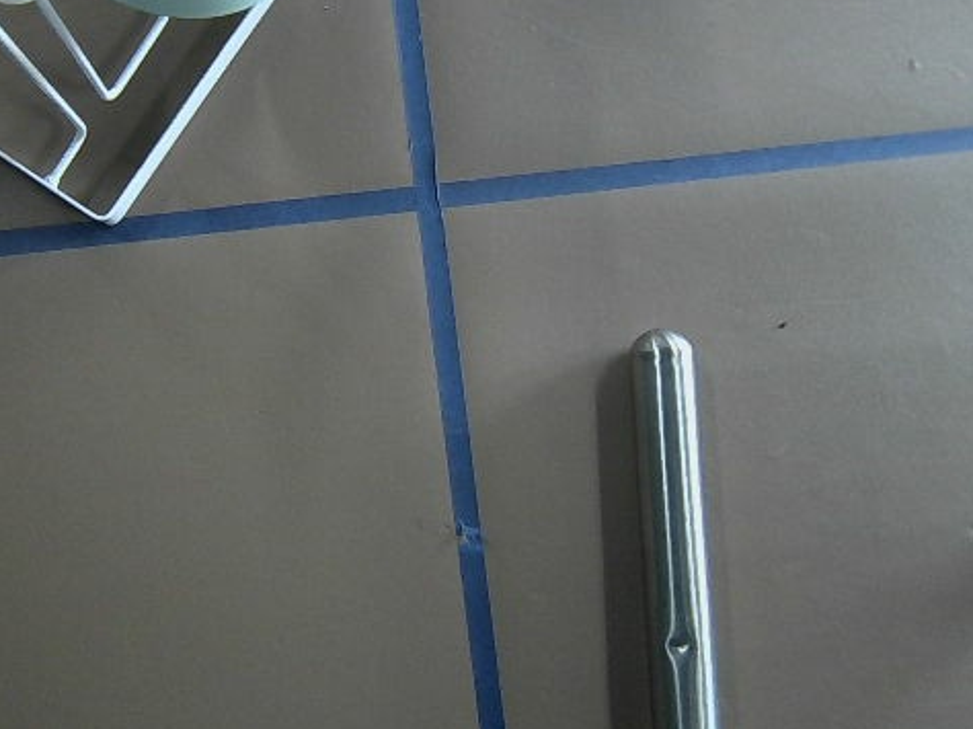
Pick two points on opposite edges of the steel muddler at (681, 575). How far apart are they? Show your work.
Actual size ~ 2.2 cm
Endpoints: (650, 577), (709, 574)
Apparent size = sqrt((709 - 650)**2 + (577 - 574)**2) = 59 px
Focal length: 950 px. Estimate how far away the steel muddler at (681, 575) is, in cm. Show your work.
Depth = focal length * actual size / apparent size = 950 * 2.2 / 59 = 35.4 cm
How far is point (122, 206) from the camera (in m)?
0.363
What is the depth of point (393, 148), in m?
0.375
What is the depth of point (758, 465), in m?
0.381
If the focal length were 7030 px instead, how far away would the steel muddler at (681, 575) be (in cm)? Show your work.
Depth = focal length * actual size / apparent size = 7030 * 2.2 / 59 = 262.1 cm
